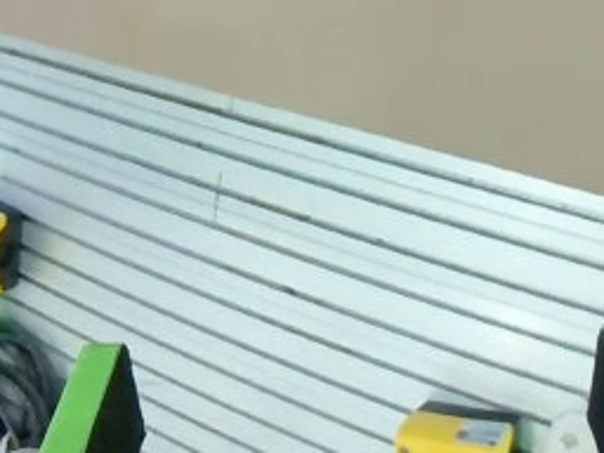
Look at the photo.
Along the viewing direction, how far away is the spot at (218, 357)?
That's 0.71 m.

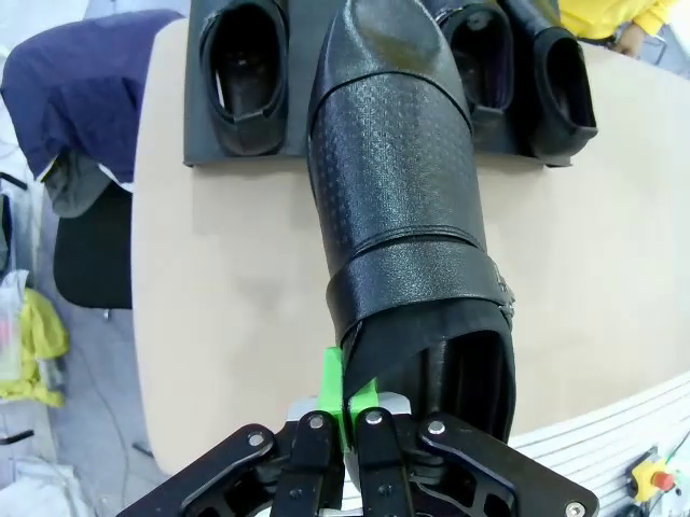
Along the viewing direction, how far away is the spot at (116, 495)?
That's 1.15 m.

